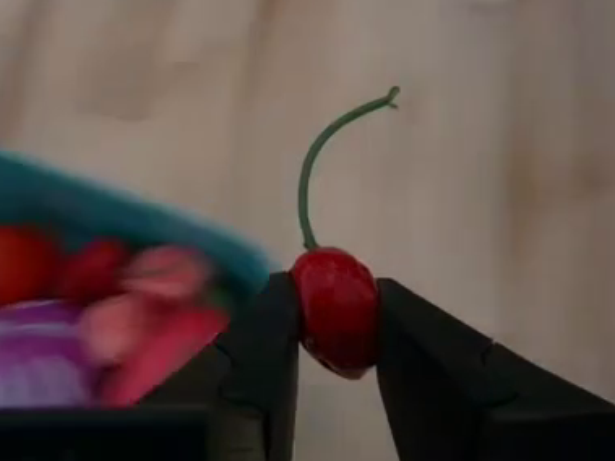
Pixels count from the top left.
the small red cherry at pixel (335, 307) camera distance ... 9.6cm.
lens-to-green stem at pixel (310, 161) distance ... 25.7cm.
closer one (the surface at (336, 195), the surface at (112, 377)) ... The surface at (112, 377).
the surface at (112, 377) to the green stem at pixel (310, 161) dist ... 13.2cm.
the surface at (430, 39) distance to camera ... 28.7cm.
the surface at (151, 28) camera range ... 28.8cm.
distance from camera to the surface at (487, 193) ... 25.2cm.
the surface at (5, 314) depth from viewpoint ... 18.2cm.
